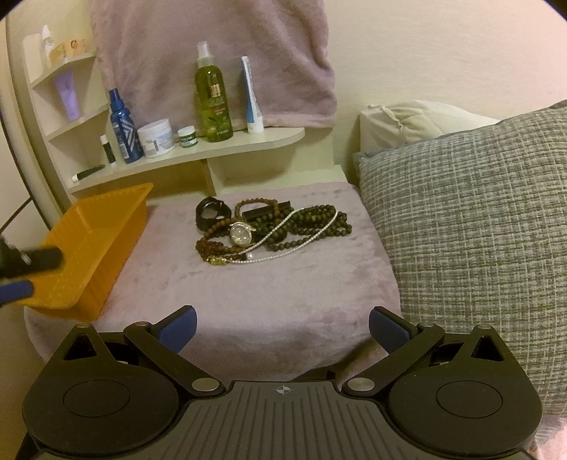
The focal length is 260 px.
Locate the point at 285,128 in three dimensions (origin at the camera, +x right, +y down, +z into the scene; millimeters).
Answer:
(5, -206, 437)

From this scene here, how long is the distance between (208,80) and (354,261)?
355mm

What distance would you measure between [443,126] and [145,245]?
51.0 centimetres

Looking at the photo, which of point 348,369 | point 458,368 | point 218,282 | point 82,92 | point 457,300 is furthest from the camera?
point 82,92

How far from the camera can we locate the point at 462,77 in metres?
0.39

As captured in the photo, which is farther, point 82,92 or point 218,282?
point 82,92

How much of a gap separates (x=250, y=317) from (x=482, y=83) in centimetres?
66.7

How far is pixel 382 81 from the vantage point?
0.42 m

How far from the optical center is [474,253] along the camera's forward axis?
0.728 ft

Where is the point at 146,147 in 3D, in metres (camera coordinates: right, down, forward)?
(-0.246, -0.179, 0.411)

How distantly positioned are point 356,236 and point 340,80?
310 mm

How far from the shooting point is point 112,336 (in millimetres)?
75

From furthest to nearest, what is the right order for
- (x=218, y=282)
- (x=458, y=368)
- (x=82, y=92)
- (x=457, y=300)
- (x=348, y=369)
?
(x=82, y=92)
(x=218, y=282)
(x=348, y=369)
(x=457, y=300)
(x=458, y=368)

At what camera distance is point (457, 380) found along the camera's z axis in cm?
5.0

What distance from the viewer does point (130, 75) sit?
0.36 meters

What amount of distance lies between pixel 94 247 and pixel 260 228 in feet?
1.08

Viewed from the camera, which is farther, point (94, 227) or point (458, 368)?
point (94, 227)

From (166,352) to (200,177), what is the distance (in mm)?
503

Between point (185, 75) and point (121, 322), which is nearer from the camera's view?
point (121, 322)

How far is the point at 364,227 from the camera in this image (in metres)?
0.36

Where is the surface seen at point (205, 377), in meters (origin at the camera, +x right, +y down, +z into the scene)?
(-0.019, 0.033, 0.060)

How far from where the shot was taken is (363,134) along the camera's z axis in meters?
0.47

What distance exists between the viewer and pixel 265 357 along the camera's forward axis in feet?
0.86
